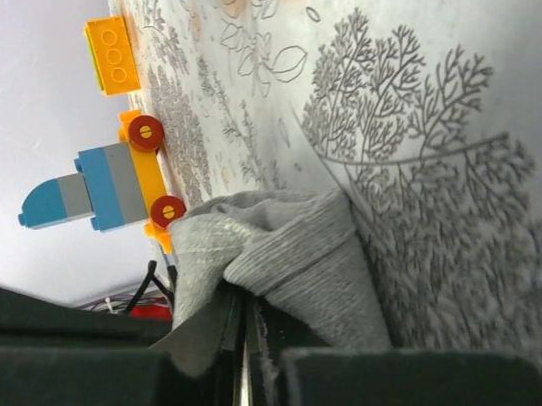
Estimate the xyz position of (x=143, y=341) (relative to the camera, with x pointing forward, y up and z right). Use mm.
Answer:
(124, -41, -37)

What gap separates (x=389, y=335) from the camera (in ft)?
0.332

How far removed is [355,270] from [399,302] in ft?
0.038

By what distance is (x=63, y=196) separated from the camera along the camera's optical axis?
0.320 m

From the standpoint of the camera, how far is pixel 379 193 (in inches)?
3.58

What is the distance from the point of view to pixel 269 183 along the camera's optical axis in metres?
0.149

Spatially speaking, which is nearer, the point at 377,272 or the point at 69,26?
the point at 377,272

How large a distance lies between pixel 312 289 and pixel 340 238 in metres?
0.013

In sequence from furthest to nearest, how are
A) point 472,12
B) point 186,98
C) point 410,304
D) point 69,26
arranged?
1. point 69,26
2. point 186,98
3. point 410,304
4. point 472,12

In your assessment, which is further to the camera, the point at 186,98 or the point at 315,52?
the point at 186,98

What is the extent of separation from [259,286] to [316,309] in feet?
0.045

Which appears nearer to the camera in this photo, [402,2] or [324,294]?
[402,2]

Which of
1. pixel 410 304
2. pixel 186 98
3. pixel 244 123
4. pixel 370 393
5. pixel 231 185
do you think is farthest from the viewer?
pixel 186 98

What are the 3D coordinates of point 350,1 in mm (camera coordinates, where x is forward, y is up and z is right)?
(84, 38, 15)

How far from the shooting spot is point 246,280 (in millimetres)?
100

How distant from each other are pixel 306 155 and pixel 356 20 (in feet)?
0.133

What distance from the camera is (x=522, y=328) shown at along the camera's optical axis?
0.215 ft

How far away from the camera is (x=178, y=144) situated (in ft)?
0.955

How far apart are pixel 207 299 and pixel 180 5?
0.145 meters

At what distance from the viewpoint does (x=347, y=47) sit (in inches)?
3.50

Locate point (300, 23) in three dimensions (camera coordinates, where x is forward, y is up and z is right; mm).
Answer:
(103, 42, 7)

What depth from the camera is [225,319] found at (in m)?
0.092
